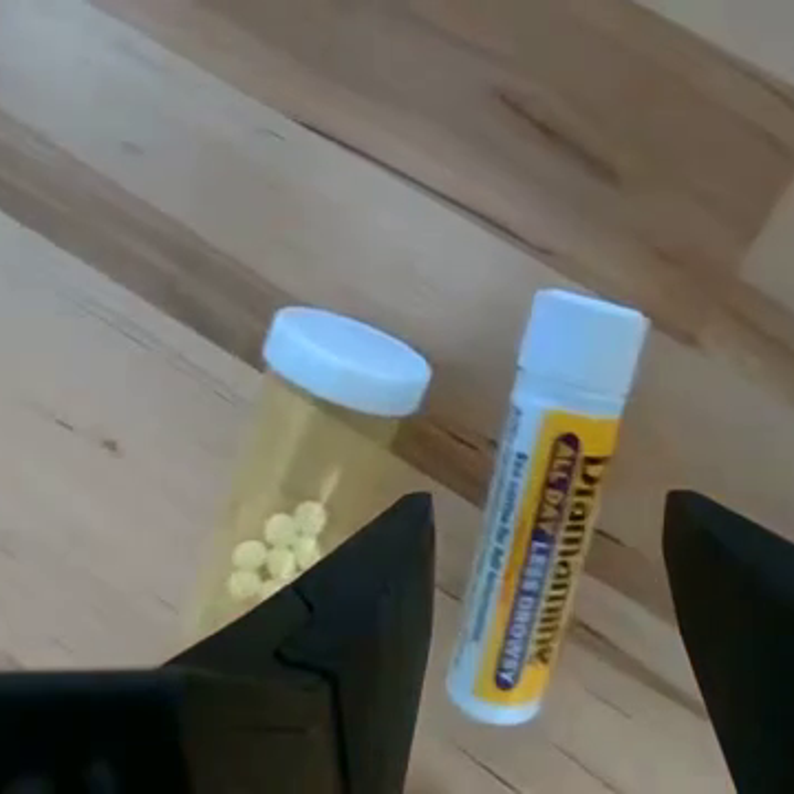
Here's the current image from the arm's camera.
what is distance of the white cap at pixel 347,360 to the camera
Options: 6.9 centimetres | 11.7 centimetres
11.7 centimetres
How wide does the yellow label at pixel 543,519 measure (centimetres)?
1.1 centimetres
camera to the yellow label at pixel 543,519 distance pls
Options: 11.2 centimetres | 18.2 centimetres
11.2 centimetres
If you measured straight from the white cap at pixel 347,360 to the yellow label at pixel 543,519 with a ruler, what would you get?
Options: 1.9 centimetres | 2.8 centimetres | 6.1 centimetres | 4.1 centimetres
4.1 centimetres
